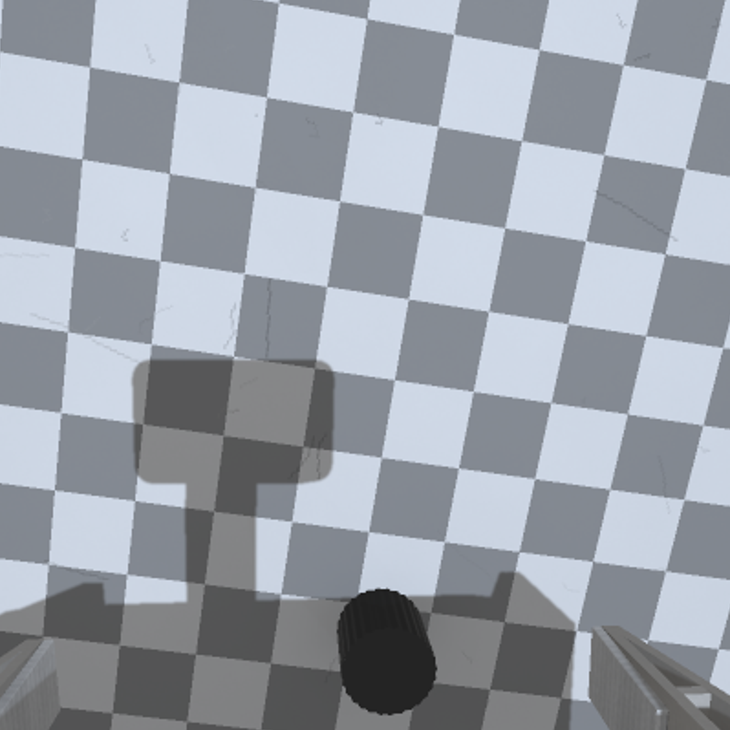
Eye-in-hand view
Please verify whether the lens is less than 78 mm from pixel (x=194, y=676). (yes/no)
No.
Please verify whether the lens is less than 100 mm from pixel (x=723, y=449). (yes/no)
No.
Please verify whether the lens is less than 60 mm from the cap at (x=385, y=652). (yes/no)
No.
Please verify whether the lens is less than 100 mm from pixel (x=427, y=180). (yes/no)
No.
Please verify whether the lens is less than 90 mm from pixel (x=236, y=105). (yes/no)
No.
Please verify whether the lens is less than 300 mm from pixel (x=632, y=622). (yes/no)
Yes.
